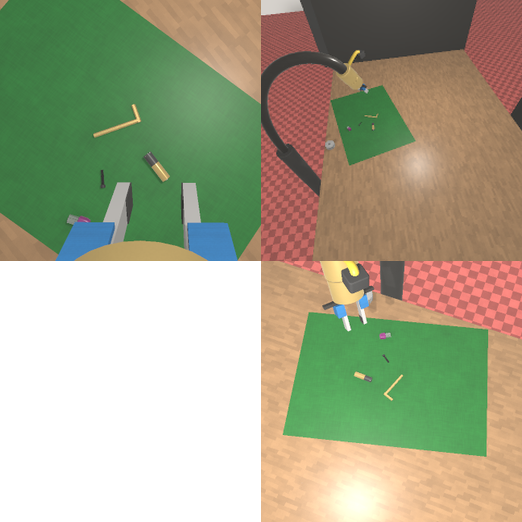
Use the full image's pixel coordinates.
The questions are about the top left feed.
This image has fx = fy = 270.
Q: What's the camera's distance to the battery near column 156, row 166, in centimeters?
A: Close to 41.7 centimeters.
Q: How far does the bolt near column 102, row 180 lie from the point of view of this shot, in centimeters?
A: Maybe 43.1 centimeters.
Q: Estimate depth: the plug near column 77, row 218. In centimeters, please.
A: About 42.4 centimeters.
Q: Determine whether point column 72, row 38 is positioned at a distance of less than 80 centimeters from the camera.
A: Yes.
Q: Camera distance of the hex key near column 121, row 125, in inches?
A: Close to 17.2 inches.
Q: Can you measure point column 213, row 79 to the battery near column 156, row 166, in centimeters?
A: About 17.1 centimeters apart.
